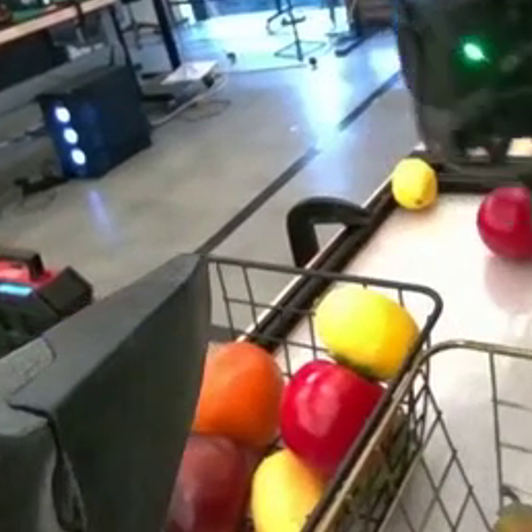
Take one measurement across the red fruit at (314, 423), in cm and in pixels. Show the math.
Physical size ≈ 5.7 cm
Edge pixels: (296, 455), (347, 370)
Size in pixels = sqrt((347 - 296)^2 + (455 - 370)^2) = 99 px
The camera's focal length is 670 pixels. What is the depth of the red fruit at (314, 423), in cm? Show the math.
Distance = focal length * physical size / size in pixels = 670 * 5.7 / 99 = 38.6 cm
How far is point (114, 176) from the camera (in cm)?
357.6
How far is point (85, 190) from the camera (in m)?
3.464
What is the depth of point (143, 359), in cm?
7.7
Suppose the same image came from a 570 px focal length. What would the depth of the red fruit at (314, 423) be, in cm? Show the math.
Distance = focal length * physical size / size in pixels = 570 * 5.7 / 99 = 32.8 cm
